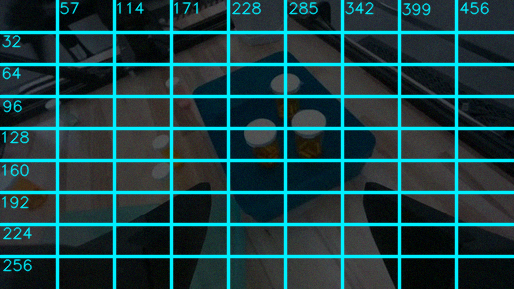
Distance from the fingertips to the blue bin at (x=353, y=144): 0.287 metres.
